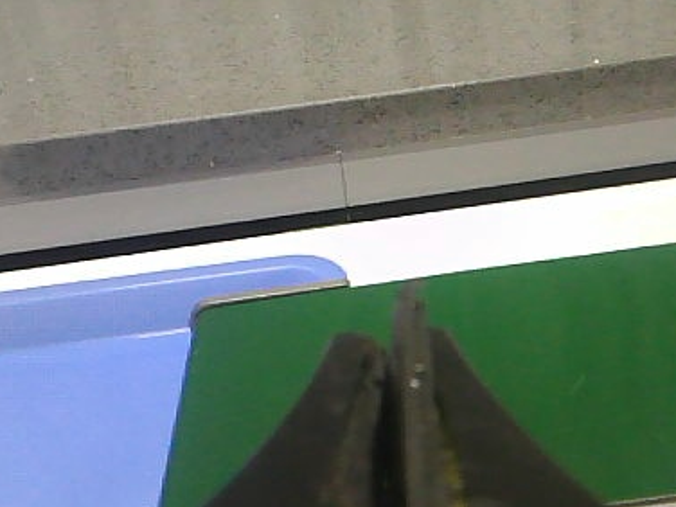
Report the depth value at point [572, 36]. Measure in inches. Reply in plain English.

Point [572, 36] appears at a camera distance of 24.2 in.

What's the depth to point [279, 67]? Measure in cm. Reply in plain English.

The estimated depth of point [279, 67] from the camera is 63.3 cm.

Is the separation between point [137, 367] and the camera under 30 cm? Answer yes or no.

no

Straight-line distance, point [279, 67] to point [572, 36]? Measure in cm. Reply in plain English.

Point [572, 36] lies at a distance from point [279, 67] of about 21.2 cm.

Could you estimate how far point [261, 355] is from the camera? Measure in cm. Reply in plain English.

Point [261, 355] has a depth from the camera of 40.9 cm.

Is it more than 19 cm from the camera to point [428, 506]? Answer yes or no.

no

